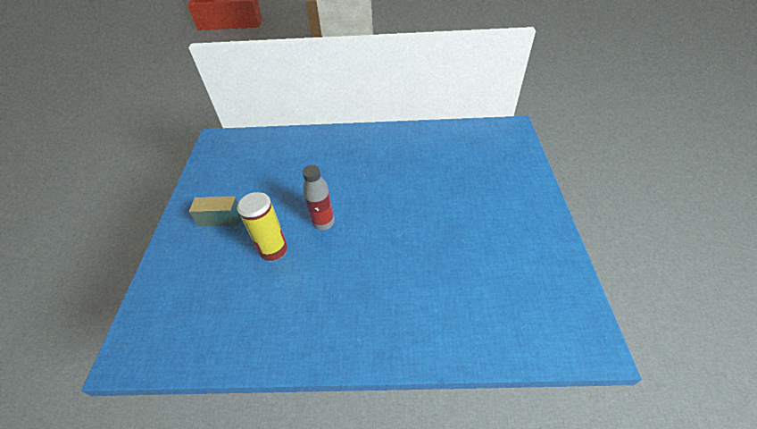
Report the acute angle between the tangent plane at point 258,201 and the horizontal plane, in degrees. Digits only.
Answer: 0
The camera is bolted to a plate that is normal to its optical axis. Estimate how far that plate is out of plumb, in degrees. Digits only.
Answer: 50
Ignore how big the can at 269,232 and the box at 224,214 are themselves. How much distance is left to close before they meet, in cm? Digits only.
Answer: 7.7
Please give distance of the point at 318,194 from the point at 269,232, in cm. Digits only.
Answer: 10.6
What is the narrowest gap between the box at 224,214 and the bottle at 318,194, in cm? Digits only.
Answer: 14.6
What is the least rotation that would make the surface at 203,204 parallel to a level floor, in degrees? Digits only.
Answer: 0
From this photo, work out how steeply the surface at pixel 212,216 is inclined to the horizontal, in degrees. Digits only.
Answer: 90
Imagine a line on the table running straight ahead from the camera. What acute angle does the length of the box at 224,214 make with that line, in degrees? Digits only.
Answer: 87
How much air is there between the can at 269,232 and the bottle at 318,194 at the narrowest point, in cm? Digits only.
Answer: 6.1
